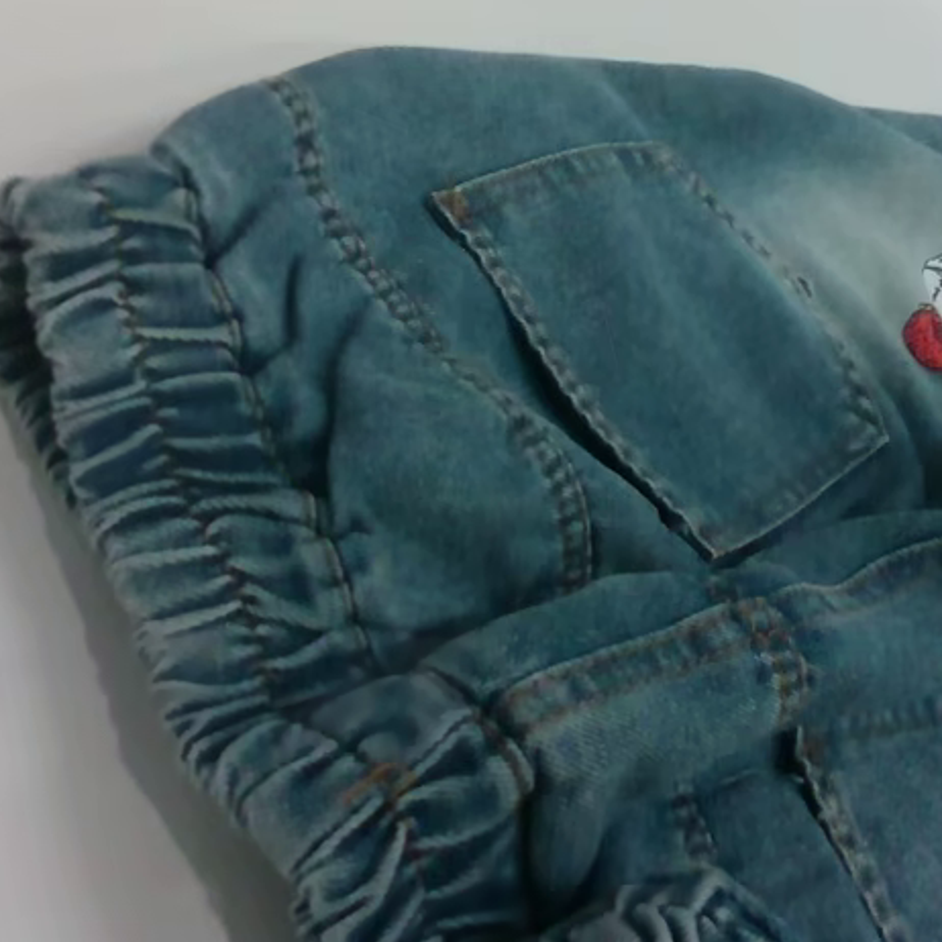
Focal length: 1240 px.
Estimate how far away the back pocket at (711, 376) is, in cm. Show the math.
True span ≈ 12.0 cm
Endpoints: (554, 156), (804, 506)
Span in pixels = √((804 - 554)² + (506 - 156)²) = 430 px
Depth = focal length × true span / span in pixels = 1240 × 12.0 / 430 = 34.6 cm
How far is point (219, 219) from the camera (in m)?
0.255
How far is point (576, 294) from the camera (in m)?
0.333
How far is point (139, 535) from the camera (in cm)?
21.8
